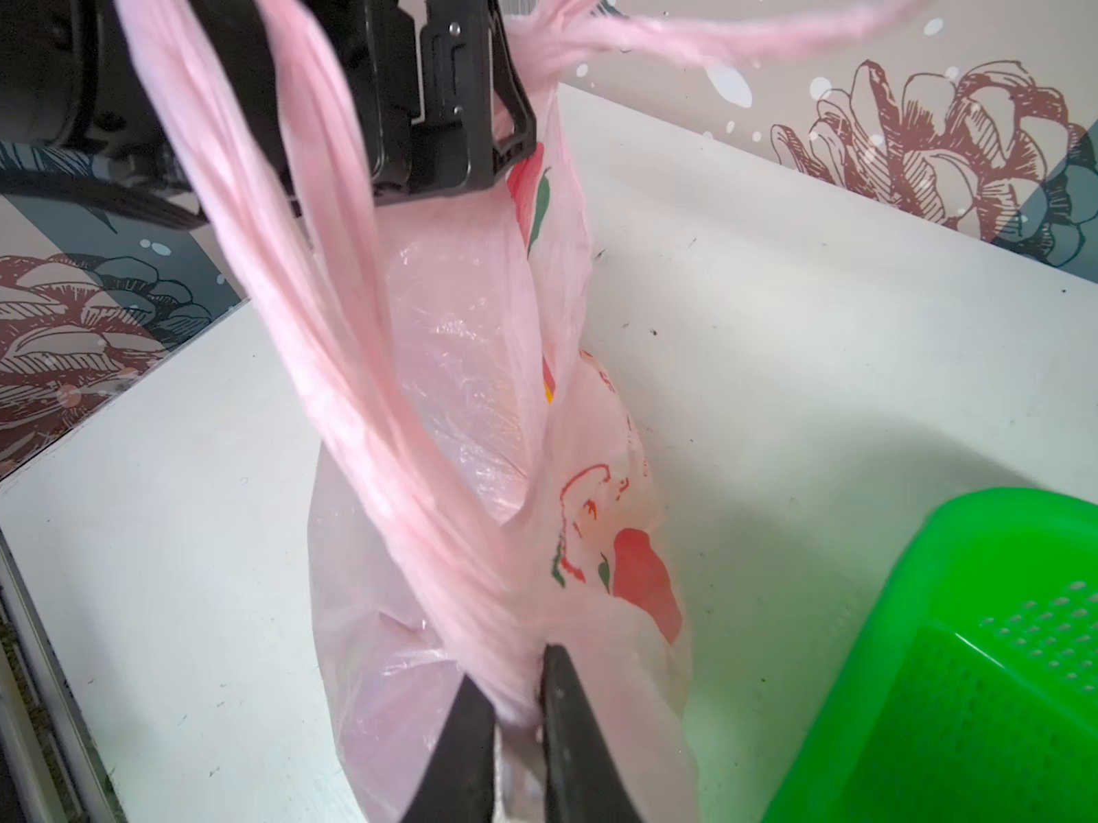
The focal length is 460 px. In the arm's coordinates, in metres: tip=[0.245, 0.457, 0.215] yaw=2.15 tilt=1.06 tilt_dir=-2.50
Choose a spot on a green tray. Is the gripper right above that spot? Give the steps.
Green tray: pixel (1004, 704)
Spot straight below the gripper: (520, 670)
Offset right in the image ≈ 0.238 m
Offset up in the image ≈ 0.006 m (measured in the arm's xy plane; from this camera angle, the point appears below the landing spot)
Image right, in the arm's axes = (cos(yaw), sin(yaw)) = (cos(2.15), sin(2.15)) = (-0.547, 0.837)
Image up, in the arm's axes = (-sin(yaw), cos(yaw)) = (-0.837, -0.547)
Move = offset right · image right + offset up · image up = 0.238 · (-0.547, 0.837) + 0.006 · (-0.837, -0.547) = (-0.135, 0.196) m
New position = tip + move = (0.245, 0.457) + (-0.135, 0.196) = (0.110, 0.653) m
Length of the move = √((-0.135)² + 0.196²) = 0.238 m
Lined up (within 0.02 m)? 0.238 ≥ 0.02, so no
